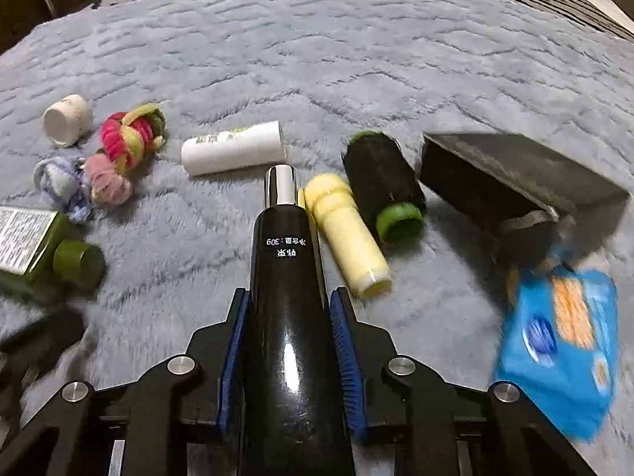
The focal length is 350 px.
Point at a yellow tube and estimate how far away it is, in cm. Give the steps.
Location: (348, 232)
Edges: (328, 246), (365, 225)
Apparent span = sqrt((365 - 328)**2 + (246 - 225)**2) = 43 px
Actual span ~ 1.6 cm
Depth = focal length * actual span / apparent span = 350 * 1.6 / 43 = 13.0 cm
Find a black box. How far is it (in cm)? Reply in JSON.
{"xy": [517, 175], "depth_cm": 9.8}
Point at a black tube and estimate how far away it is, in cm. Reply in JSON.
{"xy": [291, 353], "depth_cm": 9.4}
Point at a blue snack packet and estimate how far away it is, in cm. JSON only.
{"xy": [563, 342], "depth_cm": 7.3}
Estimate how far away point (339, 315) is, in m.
0.102
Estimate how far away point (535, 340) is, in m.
0.077
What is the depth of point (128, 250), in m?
0.152
